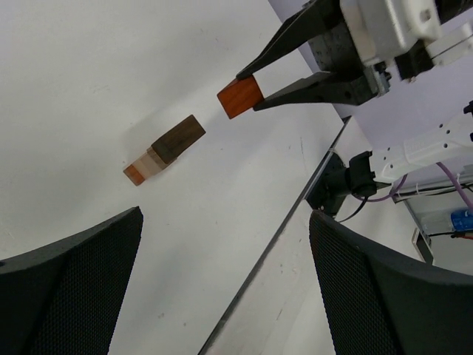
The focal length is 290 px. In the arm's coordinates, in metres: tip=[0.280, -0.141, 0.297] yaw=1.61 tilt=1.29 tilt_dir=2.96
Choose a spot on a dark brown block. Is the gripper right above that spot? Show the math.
Dark brown block: pixel (179, 138)
Going straight down, the gripper lands at: (96, 252)
Gap right in the picture ≈ 0.048 m
Gap up in the picture ≈ 0.128 m
Picture right, in the arm's axes = (cos(yaw), sin(yaw)) = (cos(1.61), sin(1.61)) = (-0.039, 0.999)
Picture up, in the arm's axes = (-sin(yaw), cos(yaw)) = (-0.999, -0.039)
Move = gap right × picture right + gap up × picture up = 0.048 × (-0.039, 0.999) + 0.128 × (-0.999, -0.039) = (-0.130, 0.043) m
New position = tip + move = (0.280, -0.141) + (-0.130, 0.043) = (0.150, -0.098) m
Length of the move = √((-0.130)² + 0.043²) = 0.137 m
Lined up (within 0.02 m)? 0.137 ≥ 0.02, so no
